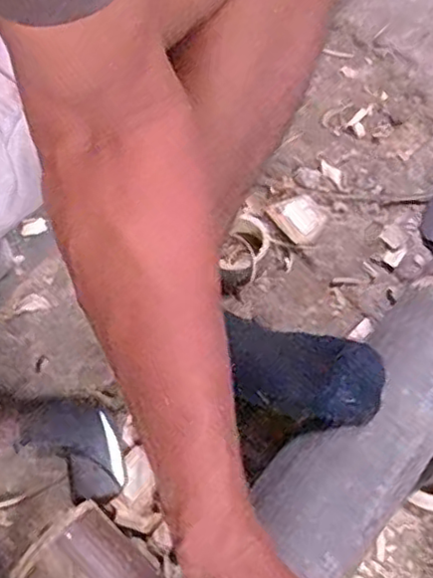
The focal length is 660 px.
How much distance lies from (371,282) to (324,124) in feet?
0.678

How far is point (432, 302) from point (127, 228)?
322 millimetres

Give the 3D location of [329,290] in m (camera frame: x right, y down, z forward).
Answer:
(0.110, -0.001, 0.659)

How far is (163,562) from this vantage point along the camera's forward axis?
0.554m

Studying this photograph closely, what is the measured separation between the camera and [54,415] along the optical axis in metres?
0.590

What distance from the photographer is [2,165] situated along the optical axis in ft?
1.306

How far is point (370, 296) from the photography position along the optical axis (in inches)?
25.78

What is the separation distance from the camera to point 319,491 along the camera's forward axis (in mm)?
490

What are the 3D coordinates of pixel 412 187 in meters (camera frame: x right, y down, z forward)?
(0.208, -0.112, 0.710)

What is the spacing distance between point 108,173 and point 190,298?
7.4 centimetres

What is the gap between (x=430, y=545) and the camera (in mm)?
574

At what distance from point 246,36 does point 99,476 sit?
0.379 m

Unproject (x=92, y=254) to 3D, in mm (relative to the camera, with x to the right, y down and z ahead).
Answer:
(-64, -19, 332)

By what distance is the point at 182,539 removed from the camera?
31.8cm

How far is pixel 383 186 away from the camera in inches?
28.08

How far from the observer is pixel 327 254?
67.6 cm

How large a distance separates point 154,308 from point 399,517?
0.370 meters
